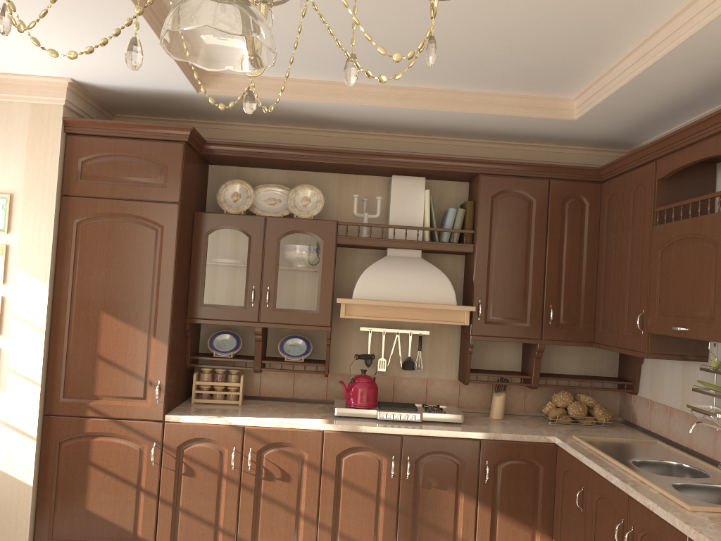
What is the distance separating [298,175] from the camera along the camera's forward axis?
3.83 m

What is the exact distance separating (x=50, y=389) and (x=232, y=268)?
1105 millimetres

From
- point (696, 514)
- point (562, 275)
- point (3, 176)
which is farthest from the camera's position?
point (562, 275)

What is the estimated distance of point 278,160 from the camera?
11.7 ft

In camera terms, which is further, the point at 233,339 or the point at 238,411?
the point at 233,339

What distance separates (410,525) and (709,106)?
2514 millimetres

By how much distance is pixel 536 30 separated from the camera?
2490mm

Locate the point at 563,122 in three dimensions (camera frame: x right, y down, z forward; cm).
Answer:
(109, -80, 336)

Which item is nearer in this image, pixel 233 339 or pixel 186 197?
pixel 186 197

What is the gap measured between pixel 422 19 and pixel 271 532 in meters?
2.52

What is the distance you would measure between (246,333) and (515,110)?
2002 millimetres

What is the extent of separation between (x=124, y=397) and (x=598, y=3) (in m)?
2.76

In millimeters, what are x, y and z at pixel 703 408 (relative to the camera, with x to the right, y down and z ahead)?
(1637, 660, 2977)

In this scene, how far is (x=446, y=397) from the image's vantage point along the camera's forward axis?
3807 mm

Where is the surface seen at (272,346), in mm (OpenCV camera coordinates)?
(-537, 464, 3791)

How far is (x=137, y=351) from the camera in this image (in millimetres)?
3177

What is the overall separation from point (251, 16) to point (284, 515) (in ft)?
9.99

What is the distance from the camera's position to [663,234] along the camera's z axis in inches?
112

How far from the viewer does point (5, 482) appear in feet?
10.2

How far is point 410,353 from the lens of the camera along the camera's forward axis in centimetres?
378

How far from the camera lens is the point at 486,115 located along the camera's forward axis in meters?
3.32

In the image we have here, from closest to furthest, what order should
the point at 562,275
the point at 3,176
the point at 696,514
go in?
1. the point at 696,514
2. the point at 3,176
3. the point at 562,275
